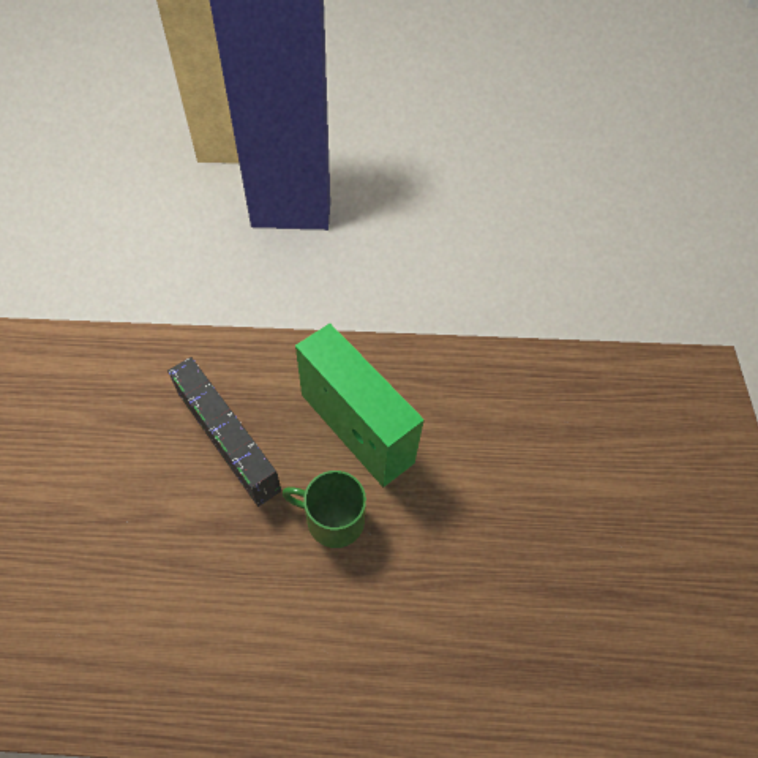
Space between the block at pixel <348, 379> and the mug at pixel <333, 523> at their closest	4.3 centimeters
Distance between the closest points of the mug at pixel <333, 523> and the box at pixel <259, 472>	1.9 centimeters
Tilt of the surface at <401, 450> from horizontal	90 deg
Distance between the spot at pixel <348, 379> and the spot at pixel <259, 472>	17.8 centimeters
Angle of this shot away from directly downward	31 deg
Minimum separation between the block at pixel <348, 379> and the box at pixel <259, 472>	11.7 centimeters
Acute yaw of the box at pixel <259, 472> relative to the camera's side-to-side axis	52 deg
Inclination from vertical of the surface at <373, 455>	0 deg
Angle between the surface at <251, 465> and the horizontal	0 deg
